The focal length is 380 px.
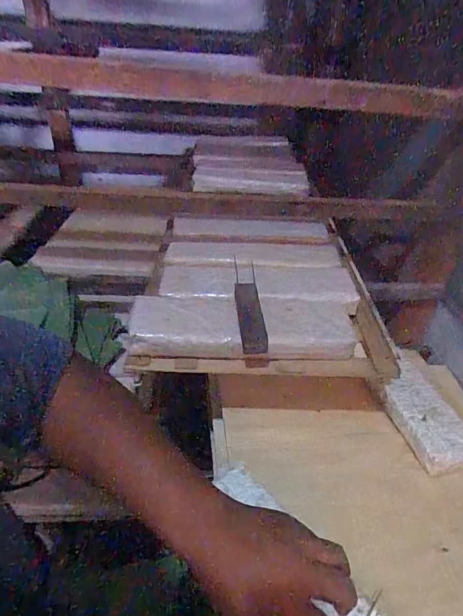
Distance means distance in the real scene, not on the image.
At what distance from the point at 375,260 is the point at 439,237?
4.68 inches

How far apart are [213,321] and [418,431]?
33.6 cm

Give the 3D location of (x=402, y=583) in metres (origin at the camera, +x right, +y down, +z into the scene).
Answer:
(0.187, 0.303, 0.399)

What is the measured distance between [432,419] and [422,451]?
50 millimetres

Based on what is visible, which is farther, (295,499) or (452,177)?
(452,177)

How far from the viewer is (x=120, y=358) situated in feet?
1.595

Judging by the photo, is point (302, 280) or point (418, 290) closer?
point (302, 280)

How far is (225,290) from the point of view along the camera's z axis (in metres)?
0.585

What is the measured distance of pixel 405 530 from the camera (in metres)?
0.450

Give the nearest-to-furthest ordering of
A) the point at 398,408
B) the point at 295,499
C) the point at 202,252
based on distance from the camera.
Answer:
the point at 295,499, the point at 398,408, the point at 202,252

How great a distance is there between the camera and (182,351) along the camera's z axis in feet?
1.630

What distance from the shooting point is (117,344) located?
48.0 centimetres

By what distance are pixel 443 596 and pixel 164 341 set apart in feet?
1.392

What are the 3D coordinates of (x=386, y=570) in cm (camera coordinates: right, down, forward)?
(17.4, 29.6, 41.0)

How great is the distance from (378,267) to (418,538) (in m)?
0.472

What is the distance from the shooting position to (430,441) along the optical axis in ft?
1.714

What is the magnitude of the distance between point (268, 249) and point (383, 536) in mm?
465

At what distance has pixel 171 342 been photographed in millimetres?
487

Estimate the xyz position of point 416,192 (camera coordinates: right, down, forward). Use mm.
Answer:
(307, -191, 635)

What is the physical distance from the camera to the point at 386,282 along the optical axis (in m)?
0.748

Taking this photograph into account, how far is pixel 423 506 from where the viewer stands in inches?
18.70

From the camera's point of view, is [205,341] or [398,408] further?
[398,408]

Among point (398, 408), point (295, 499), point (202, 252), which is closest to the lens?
point (295, 499)
